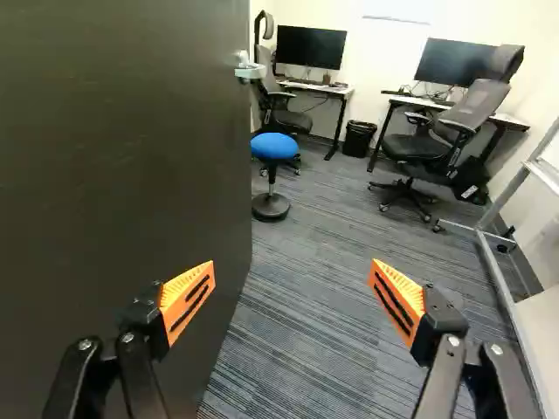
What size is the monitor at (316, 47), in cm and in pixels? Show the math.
Physical size ≈ 78.0 cm
Edges: (277, 44), (342, 50)
Size in the image = √((342 − 277)² + (50 − 44)²) = 65 px
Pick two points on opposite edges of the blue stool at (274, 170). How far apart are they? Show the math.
Physical size ≈ 60.0 cm
Edges: (274, 133), (274, 220)
Size in the image = 220 − 133 = 87 px
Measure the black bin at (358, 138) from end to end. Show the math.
Physical size ≈ 31.3 cm
Edges: (346, 136), (370, 141)
Size in the image = √((370 − 346)² + (141 − 136)²) = 25 px
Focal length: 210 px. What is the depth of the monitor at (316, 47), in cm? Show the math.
Distance from the camera = focal length × physical size ÷ size in the image = 210 × 78.0 ÷ 65 = 252.0 cm
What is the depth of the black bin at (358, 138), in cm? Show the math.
Distance from the camera = focal length × physical size ÷ size in the image = 210 × 31.3 ÷ 25 = 262.9 cm
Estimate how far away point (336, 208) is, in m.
1.813
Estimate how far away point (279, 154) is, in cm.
123.7
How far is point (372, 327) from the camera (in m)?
1.030
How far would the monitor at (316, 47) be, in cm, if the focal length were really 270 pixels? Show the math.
Distance from the camera = focal length × physical size ÷ size in the image = 270 × 78.0 ÷ 65 = 324.0 cm
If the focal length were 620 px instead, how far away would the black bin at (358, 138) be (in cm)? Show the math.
Distance from the camera = focal length × physical size ÷ size in the image = 620 × 31.3 ÷ 25 = 776.2 cm
